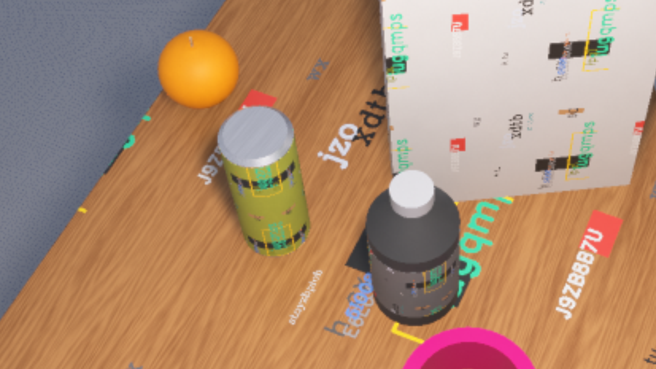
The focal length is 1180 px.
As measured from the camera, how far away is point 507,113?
84.7 centimetres

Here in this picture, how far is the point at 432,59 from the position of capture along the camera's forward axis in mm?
790

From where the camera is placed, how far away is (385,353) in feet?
2.886

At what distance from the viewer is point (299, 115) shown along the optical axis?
100.4 cm

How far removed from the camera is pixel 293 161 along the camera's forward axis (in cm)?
84.4

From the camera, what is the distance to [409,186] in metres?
0.791

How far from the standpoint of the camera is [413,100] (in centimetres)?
82.8

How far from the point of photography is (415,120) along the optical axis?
2.779 ft

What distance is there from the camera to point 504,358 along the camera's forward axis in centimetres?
82.5
